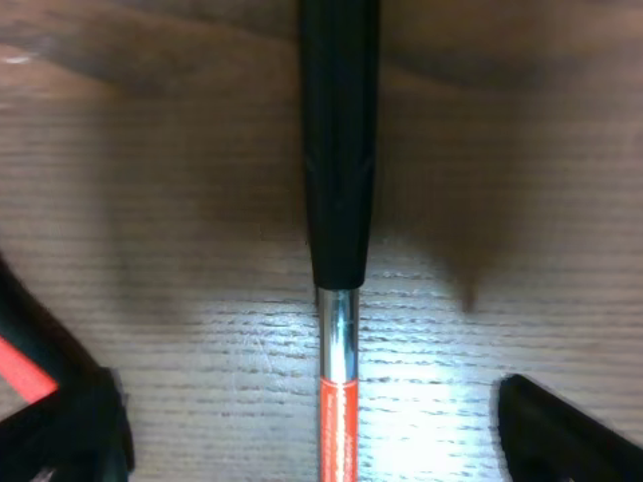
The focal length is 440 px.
- Looking at this photo, is the spot at pixel x=638, y=293 or the spot at pixel x=369, y=43 farther from where the picture was taken?
- the spot at pixel x=638, y=293
- Find the distance between the spot at pixel x=614, y=159 and the spot at pixel x=4, y=111. [millimeters]
- approximately 144 mm
- Depth reading at the spot at pixel x=614, y=159? [millimeters]
- approximately 101 mm
- In the actual world, the spot at pixel x=638, y=293 is how far from the spot at pixel x=369, y=43? [millimeters]
- approximately 90 mm
